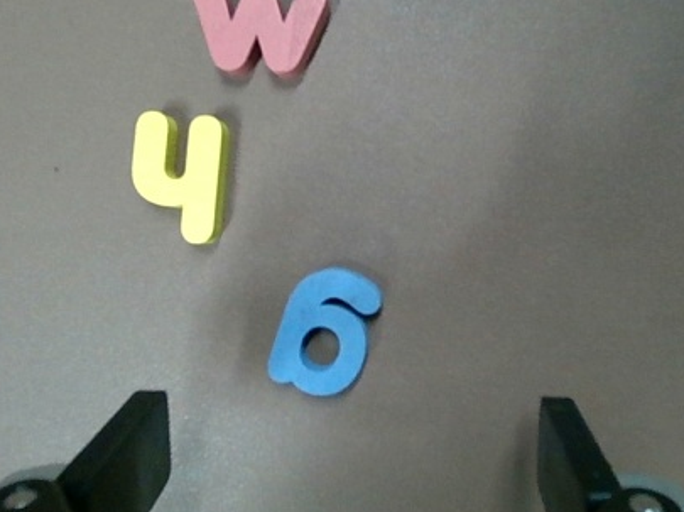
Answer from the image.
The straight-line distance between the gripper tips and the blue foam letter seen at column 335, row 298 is 0.033m.
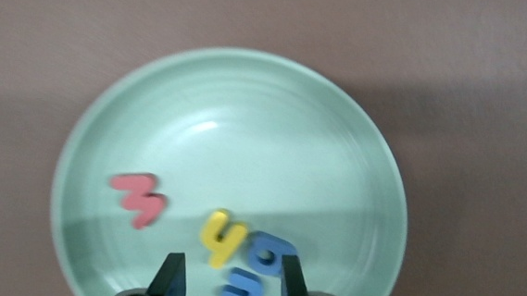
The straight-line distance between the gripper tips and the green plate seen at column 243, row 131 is 0.088m.
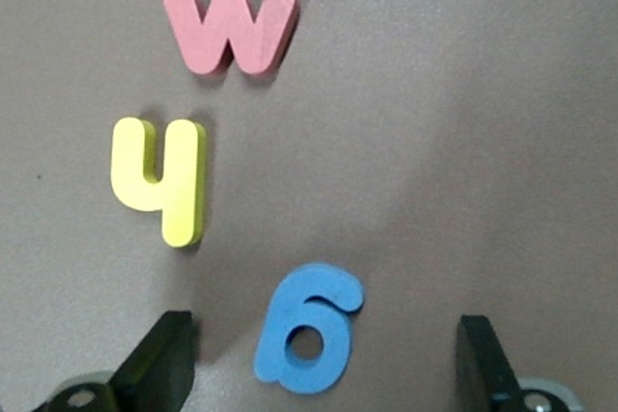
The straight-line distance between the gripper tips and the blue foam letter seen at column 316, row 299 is 0.022m.
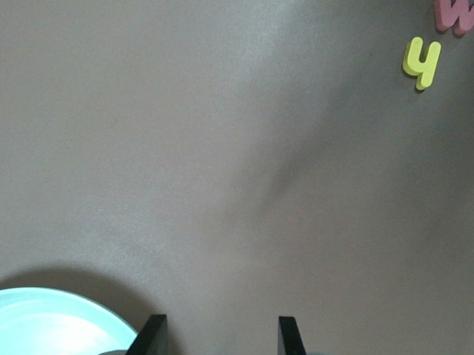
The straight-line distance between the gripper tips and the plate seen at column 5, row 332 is 0.214m.
